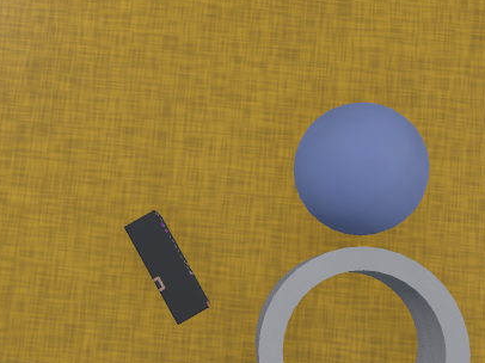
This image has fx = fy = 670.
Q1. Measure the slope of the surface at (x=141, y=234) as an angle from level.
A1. 0 deg

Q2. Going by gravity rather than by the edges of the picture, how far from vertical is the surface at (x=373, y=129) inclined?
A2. 66 deg

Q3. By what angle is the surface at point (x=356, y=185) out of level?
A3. 26 deg

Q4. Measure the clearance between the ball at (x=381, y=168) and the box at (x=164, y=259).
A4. 7 centimeters

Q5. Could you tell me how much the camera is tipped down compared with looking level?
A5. 81 deg

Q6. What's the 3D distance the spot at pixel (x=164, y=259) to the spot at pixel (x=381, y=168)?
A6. 11 centimeters

